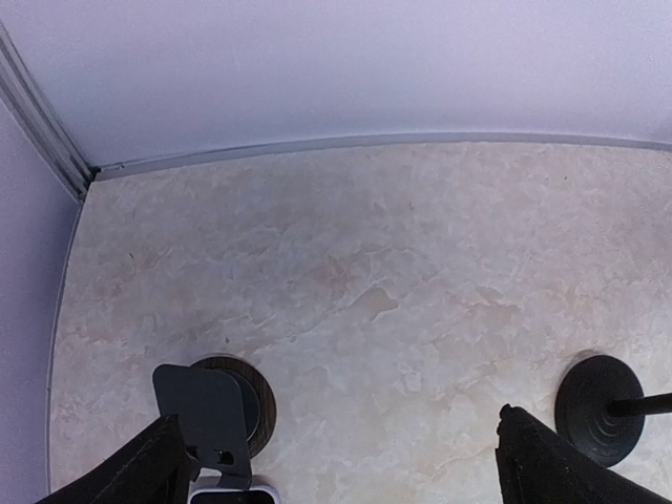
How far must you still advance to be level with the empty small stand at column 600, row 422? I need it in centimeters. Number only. 9.5
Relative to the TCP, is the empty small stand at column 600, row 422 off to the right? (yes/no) Yes
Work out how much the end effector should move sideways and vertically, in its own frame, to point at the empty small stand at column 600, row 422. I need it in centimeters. right by 23.7, down by 16.2
